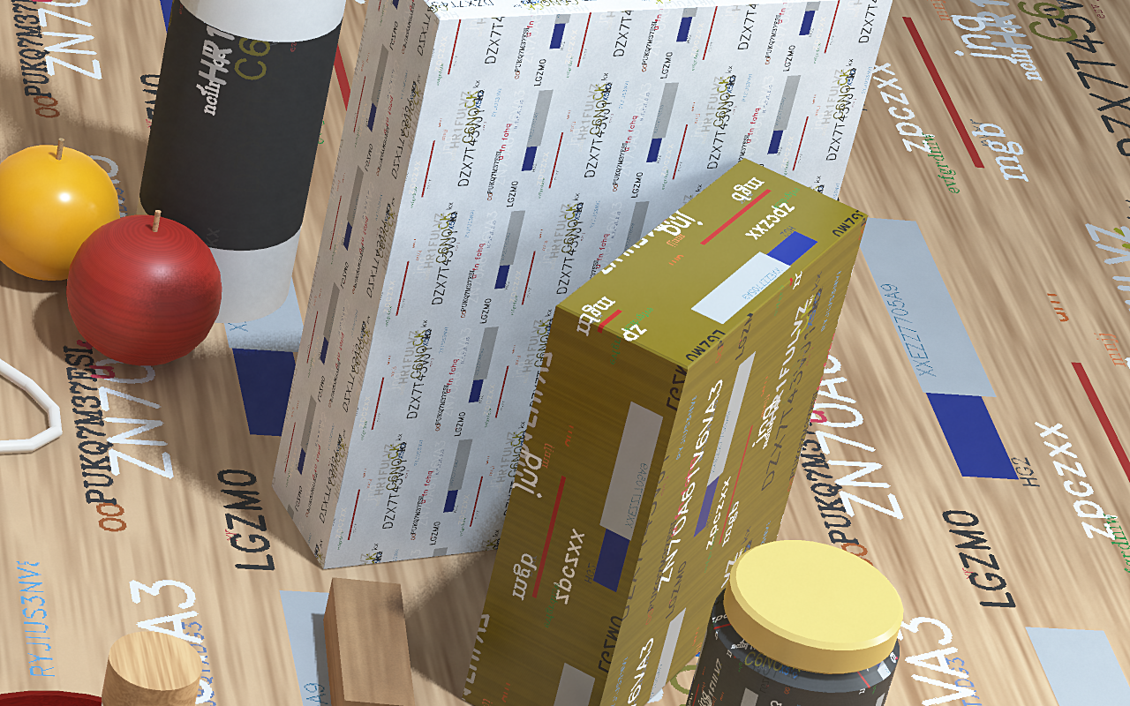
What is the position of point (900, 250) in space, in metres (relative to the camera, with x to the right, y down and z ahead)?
(0.168, -0.052, 2.106)

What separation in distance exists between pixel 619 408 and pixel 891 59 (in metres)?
0.689

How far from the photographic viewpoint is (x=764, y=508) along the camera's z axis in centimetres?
178.1

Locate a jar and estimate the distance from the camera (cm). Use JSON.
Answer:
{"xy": [800, 631], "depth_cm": 158.3}

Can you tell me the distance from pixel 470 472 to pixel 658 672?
12.1 cm

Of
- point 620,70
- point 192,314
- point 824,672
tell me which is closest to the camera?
point 824,672

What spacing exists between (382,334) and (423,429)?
0.192 ft

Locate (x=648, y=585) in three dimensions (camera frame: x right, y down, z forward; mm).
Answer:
(33, 93, 1680)

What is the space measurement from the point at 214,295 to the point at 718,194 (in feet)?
0.875

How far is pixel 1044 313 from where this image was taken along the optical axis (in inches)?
81.98

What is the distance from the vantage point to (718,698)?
5.278 feet

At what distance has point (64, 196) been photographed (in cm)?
189.1

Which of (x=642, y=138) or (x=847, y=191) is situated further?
(x=847, y=191)

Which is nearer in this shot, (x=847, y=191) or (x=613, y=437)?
(x=613, y=437)

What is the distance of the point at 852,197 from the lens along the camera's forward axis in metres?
2.140

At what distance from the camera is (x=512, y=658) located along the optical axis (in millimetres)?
1706

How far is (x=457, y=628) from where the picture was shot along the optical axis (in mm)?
1768

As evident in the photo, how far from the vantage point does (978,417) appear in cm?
198.9
